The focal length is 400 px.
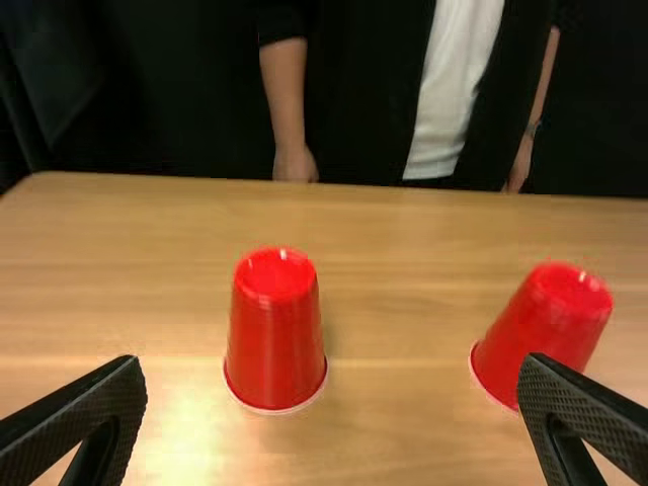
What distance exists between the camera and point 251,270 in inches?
11.81

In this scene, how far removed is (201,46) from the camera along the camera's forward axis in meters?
0.689

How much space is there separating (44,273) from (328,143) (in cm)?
46.3

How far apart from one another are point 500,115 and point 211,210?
0.490m

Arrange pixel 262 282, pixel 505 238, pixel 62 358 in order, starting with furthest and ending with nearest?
pixel 505 238, pixel 62 358, pixel 262 282

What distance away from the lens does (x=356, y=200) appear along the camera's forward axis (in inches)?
24.22

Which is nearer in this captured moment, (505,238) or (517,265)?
(517,265)

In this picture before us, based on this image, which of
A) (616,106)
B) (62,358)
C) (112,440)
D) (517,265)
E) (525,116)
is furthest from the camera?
(616,106)

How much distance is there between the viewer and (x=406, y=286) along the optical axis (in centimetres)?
46.8

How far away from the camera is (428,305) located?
44.4cm

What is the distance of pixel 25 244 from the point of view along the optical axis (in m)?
0.471

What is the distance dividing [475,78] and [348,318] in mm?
456

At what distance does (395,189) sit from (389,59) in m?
0.201

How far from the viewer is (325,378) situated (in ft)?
1.173

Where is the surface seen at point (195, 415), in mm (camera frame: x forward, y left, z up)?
(320, 107, -142)

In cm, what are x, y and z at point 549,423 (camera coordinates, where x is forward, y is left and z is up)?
(7.1, -4.0, -3.3)

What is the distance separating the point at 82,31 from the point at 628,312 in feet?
2.829

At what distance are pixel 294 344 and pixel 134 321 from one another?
191 mm

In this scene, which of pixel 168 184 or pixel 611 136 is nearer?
pixel 168 184

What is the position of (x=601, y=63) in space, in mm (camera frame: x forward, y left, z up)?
(695, -487, 316)

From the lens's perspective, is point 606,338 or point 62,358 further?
point 606,338

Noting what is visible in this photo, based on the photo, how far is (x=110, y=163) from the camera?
2.578 feet

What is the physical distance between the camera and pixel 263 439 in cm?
30.9
